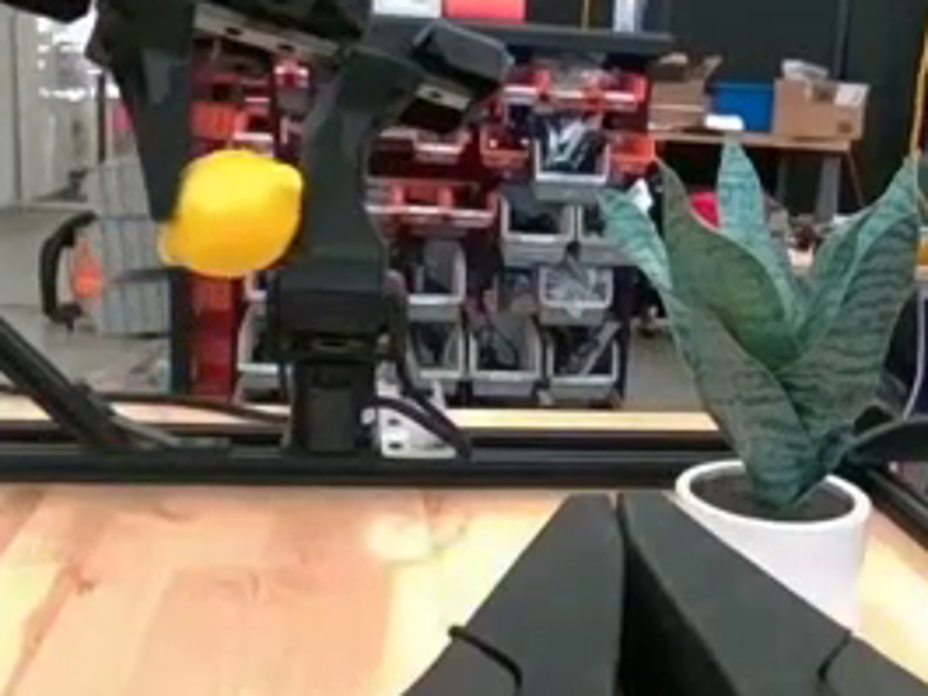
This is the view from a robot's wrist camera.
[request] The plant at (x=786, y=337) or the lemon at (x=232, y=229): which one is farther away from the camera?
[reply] the plant
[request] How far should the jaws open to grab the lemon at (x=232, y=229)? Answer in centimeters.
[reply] roughly 4.0 centimeters
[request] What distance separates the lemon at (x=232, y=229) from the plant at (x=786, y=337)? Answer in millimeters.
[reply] roughly 245 millimeters
